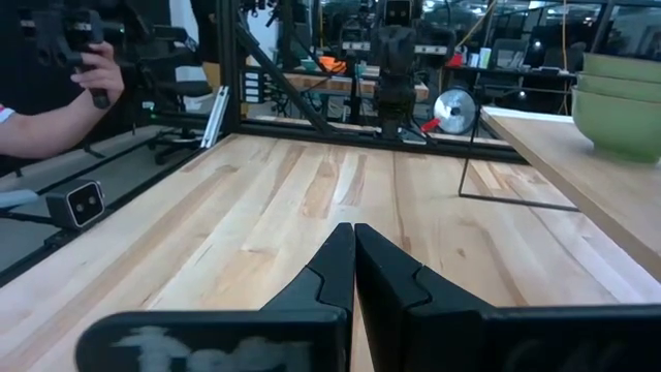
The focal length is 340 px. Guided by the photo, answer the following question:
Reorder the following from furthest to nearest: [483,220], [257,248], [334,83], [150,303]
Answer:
[334,83] > [483,220] > [257,248] > [150,303]

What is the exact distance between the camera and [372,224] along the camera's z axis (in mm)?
459

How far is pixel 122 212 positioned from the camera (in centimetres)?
43.9

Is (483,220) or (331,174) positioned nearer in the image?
(483,220)

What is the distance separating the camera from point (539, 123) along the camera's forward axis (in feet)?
1.393

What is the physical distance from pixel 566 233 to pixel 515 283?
0.173 meters

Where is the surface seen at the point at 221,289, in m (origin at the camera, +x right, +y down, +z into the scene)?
(-0.105, 0.101, 0.327)

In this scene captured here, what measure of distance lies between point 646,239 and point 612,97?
13.5 centimetres

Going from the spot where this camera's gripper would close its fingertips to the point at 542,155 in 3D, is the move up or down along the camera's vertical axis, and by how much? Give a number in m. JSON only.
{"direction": "up", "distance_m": 0.047}

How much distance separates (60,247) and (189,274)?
0.508ft

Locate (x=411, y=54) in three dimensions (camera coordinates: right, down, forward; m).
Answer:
(0.129, -0.208, 0.526)

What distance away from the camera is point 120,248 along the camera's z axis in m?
0.370

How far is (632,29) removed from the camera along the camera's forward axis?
292.0 centimetres

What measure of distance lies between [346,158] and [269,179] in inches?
7.26

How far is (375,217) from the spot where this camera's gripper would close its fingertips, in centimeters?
37.3

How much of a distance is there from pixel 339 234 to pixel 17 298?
35.8 centimetres

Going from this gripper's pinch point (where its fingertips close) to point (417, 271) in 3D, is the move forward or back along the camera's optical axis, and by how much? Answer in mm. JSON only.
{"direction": "back", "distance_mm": 37}

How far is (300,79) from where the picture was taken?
171.5 cm

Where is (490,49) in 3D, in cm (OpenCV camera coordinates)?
(156.4, -133.8, 324.2)

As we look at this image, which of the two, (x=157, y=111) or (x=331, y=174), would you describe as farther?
(x=157, y=111)

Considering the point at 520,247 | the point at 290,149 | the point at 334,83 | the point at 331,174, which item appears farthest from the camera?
the point at 334,83

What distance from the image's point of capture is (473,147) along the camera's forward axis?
748mm

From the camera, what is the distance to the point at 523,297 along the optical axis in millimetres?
346

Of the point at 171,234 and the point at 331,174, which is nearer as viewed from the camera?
the point at 171,234

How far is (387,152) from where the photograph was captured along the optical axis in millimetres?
734

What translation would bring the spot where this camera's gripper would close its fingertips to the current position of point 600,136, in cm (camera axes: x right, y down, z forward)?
(22.1, -6.1, 17.4)

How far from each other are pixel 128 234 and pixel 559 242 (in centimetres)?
55.1
